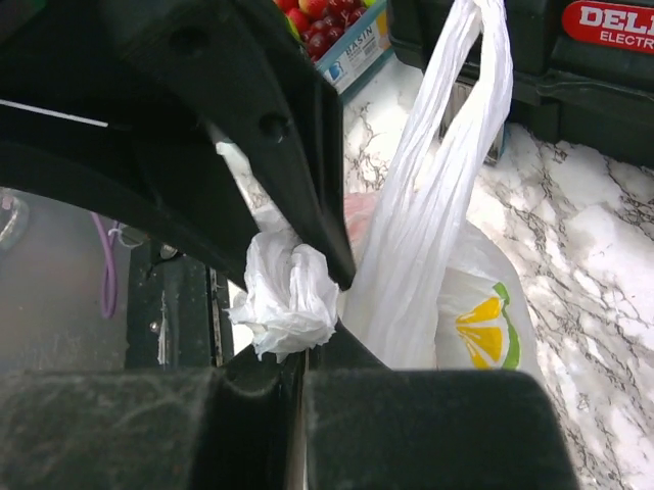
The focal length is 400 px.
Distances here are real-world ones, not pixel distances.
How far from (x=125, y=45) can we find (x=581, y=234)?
1.101 ft

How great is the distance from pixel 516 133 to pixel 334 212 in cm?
29.5

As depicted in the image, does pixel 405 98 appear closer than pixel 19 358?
Yes

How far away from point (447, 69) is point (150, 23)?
120mm

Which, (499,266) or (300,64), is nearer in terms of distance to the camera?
(300,64)

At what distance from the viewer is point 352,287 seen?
157 millimetres

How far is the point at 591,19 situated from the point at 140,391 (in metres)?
0.286

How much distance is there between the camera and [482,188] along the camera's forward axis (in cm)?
36.5

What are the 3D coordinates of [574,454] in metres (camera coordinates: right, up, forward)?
(0.160, -0.135, 0.258)

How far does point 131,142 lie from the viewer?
0.400ft

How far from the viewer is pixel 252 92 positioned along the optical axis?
9.5 centimetres

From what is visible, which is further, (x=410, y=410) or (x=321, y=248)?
(x=321, y=248)

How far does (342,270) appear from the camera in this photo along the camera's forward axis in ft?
0.489

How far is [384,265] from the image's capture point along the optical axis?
15.6 centimetres

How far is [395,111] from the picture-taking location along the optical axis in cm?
44.9

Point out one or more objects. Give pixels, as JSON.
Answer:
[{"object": "lemon slice", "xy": [485, 332]}]

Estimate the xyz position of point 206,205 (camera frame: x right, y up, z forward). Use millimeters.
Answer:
(-44, 15, 144)

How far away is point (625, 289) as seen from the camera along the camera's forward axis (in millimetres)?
284
